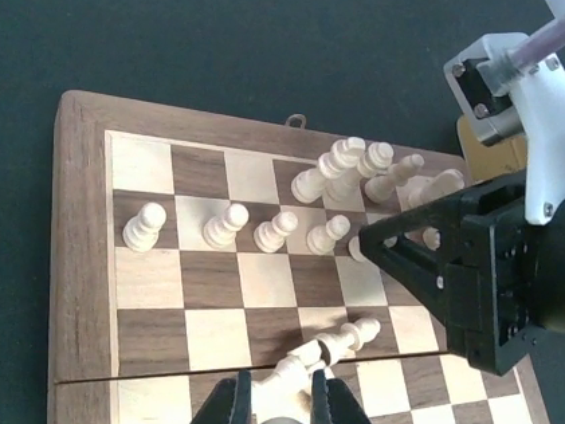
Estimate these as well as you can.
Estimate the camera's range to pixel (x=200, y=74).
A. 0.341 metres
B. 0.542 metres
A.
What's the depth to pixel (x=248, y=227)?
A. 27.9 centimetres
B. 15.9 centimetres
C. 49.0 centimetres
A.
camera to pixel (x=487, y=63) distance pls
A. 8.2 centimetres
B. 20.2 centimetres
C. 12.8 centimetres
B.
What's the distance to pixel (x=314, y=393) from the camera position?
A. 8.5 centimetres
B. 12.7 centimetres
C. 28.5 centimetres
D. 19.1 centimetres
A.
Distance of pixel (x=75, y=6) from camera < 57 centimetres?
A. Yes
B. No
A.
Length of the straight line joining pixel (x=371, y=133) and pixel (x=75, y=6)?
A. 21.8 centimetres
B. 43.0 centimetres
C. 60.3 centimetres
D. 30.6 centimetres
A.
